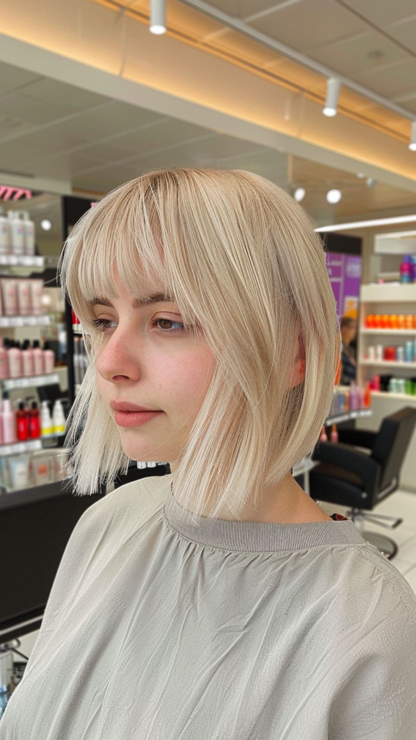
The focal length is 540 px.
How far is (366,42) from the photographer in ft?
8.84

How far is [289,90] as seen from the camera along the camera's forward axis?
356 centimetres

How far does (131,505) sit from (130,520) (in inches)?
1.2

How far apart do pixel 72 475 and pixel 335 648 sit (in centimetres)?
62

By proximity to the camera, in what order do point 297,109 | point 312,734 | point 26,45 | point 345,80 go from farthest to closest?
point 297,109
point 345,80
point 26,45
point 312,734

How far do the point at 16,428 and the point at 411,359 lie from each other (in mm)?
3098

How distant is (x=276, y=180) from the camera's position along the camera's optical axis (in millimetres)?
3900

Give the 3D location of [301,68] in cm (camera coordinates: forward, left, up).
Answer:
(324, -56, 181)

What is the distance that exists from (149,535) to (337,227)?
324 cm

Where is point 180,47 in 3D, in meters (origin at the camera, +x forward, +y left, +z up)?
(2.91, 0.15, 1.73)

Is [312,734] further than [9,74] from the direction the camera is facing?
No

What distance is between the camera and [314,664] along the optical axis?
0.58 meters

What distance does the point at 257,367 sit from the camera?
0.62m

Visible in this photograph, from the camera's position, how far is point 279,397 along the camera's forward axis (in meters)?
0.66

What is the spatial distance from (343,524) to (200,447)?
225 millimetres

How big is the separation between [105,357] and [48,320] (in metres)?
2.36

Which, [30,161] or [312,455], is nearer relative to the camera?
[312,455]

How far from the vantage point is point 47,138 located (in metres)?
3.56

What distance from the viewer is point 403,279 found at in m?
4.25

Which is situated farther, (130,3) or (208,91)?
(208,91)

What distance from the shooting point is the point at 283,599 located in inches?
25.6

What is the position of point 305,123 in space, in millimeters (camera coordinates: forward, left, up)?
(3691, -666, 1684)

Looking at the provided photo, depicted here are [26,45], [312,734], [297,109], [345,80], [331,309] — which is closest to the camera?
[312,734]
